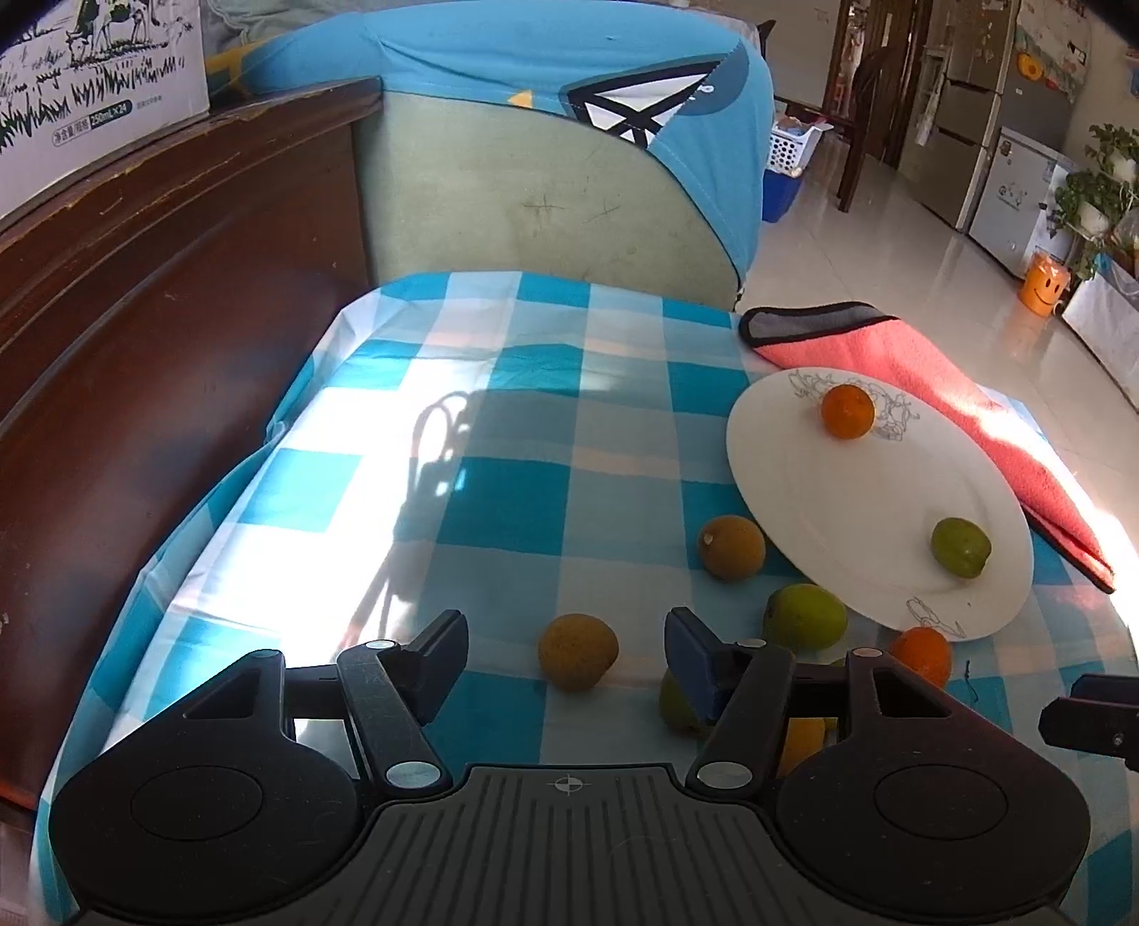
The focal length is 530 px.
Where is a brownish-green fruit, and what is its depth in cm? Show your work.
Position in the image: (730, 545)
Opposite edges: (721, 516), (742, 579)
Apparent size = √((742 - 721)² + (579 - 516)²) = 66 px
Actual size ≈ 2.8 cm
Depth = focal length · actual size / apparent size = 530 · 2.8 / 66 = 22.5 cm
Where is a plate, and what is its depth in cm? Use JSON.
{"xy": [852, 512], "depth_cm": 25.0}
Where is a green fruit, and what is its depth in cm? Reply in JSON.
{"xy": [959, 545], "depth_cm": 21.2}
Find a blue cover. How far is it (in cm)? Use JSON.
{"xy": [662, 78], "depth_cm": 27.7}
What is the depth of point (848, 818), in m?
0.047
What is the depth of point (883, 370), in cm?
33.5
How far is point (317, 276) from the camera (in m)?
0.311
